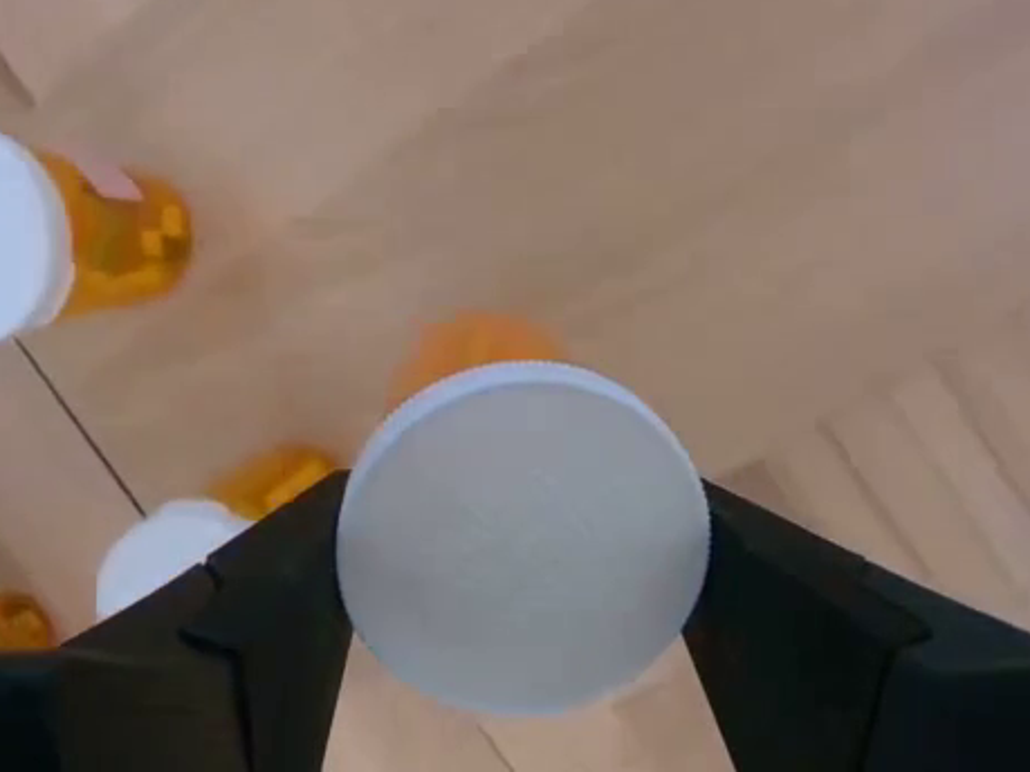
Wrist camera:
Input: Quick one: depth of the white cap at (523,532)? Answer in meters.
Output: 0.09
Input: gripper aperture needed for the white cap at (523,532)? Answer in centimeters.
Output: 4
